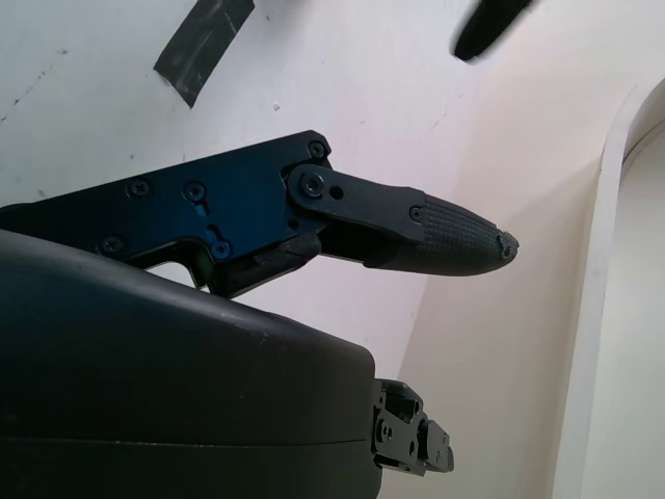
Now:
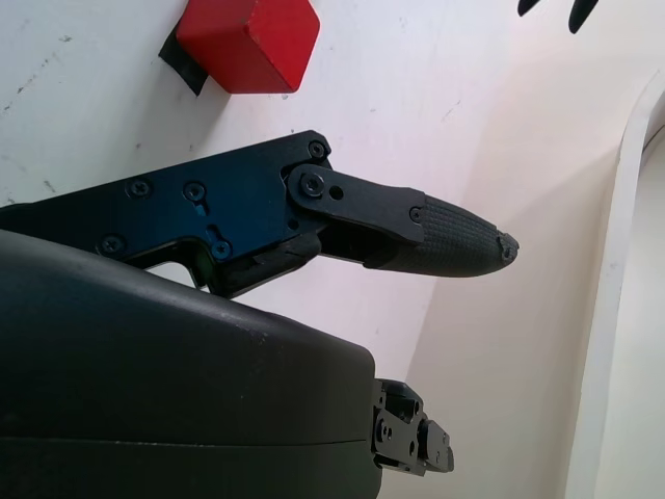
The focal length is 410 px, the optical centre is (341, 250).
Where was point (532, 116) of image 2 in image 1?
[517, 128]
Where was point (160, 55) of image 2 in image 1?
[155, 68]
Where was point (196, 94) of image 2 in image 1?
[190, 105]
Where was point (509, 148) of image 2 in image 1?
[495, 158]
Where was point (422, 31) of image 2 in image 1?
[410, 45]
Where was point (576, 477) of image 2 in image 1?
[561, 482]
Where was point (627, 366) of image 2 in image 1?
[610, 372]
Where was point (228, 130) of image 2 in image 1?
[220, 140]
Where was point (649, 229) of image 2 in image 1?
[630, 238]
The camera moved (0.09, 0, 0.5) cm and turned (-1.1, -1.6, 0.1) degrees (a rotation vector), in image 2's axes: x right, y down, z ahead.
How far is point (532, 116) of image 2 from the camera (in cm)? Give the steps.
Match in image 1: (517, 128)
Lens distortion: small
Corrected for the turn = (517, 128) rotated by (1.1, 1.6, -0.1) degrees = (532, 117)
Disparity in y = 117 − 116 = 1 px, too small to triangulate
Estimated depth ≈ 79.6 cm
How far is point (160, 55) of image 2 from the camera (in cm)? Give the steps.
Match in image 1: (155, 68)
Lens distortion: small
Corrected for the turn = (155, 68) rotated by (1.1, 1.6, -0.1) degrees = (167, 61)
Disparity in x = 167 − 160 = 7 px, too small to triangulate
Estimated depth ≈ 19.2 cm
